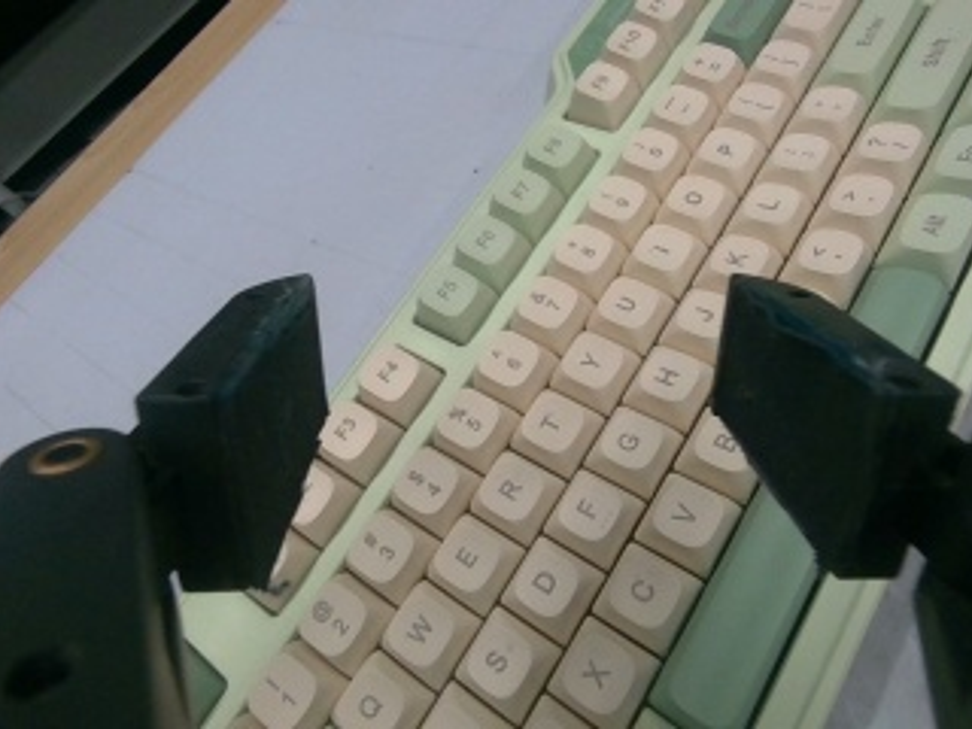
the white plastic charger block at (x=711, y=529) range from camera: not visible
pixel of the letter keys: (x=572, y=457)
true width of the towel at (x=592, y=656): towel not visible
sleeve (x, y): can't see any sleeve
